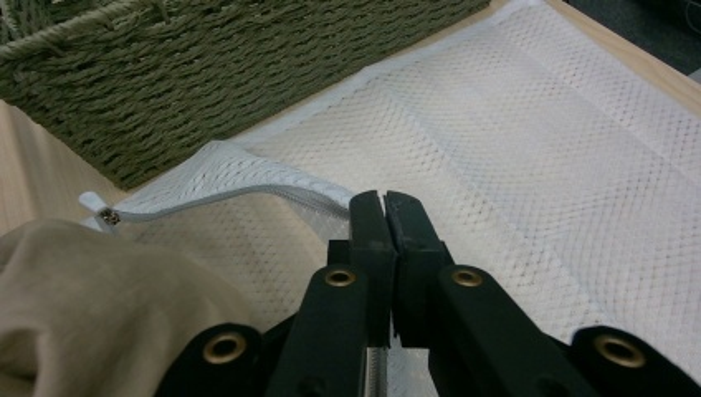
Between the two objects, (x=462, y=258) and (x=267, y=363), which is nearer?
(x=267, y=363)

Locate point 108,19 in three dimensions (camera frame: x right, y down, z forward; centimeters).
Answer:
(-11.7, -8.7, 17.3)

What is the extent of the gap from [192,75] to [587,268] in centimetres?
27.6

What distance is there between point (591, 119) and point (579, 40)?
79 mm

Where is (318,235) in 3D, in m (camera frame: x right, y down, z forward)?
(-0.021, 0.025, 0.238)

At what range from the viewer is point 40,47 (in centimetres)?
16.5

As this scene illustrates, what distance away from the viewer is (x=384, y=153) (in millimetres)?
271

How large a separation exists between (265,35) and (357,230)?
193 mm

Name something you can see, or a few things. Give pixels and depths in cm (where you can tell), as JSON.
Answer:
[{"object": "basket", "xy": [205, 75], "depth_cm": 23.1}, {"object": "garment", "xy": [100, 305]}]

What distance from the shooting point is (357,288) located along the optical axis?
0.226 ft

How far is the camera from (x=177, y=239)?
0.787ft

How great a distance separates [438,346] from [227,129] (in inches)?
9.66

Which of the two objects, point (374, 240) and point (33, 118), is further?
point (33, 118)

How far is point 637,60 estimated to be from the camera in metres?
0.303

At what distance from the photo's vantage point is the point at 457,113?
28.6 cm

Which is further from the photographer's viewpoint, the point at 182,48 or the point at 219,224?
the point at 219,224

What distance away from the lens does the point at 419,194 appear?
25.2 cm

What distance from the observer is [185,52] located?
21.0 centimetres
